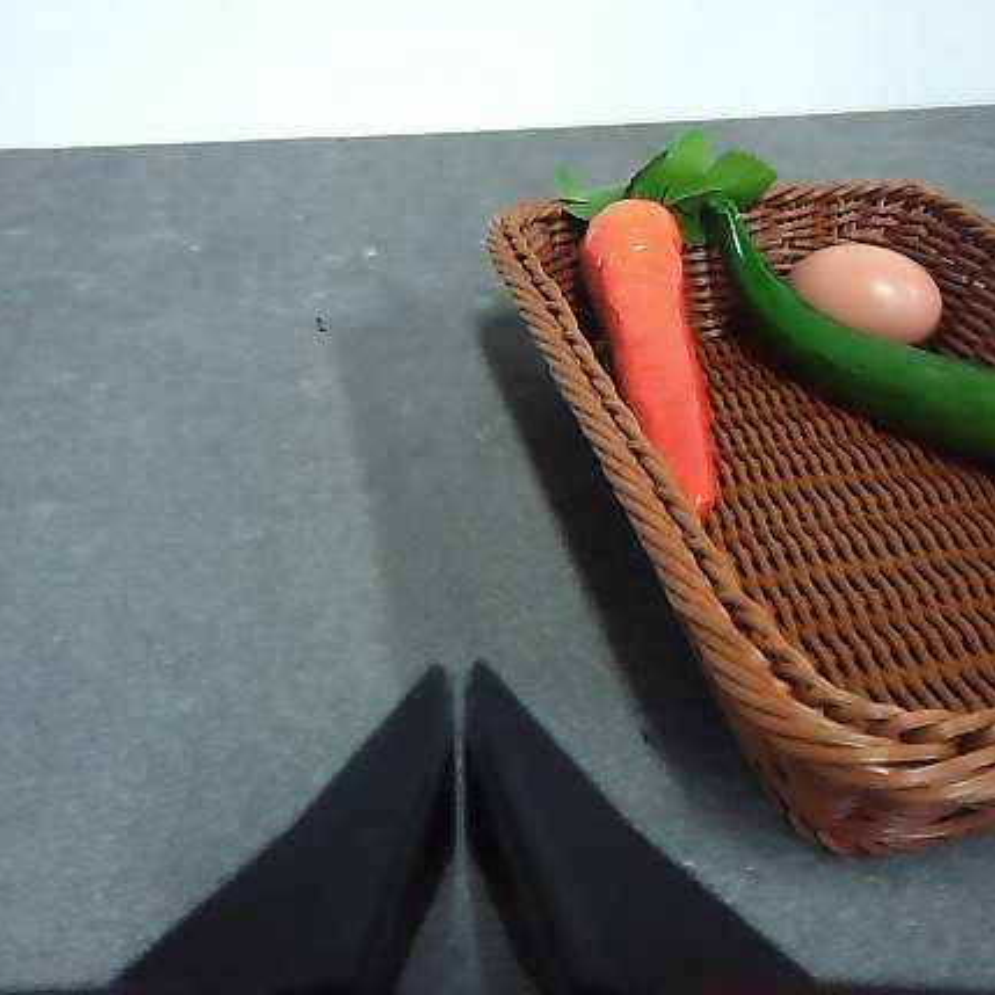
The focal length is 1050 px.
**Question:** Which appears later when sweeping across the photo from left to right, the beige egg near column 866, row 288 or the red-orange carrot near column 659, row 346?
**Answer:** The beige egg.

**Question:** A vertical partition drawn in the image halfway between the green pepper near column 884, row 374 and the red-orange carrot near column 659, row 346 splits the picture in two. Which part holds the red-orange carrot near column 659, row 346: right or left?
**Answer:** Left.

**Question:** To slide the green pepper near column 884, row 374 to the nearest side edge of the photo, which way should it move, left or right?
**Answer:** Right.

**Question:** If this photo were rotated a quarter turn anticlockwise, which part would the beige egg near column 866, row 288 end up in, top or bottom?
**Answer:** Top.

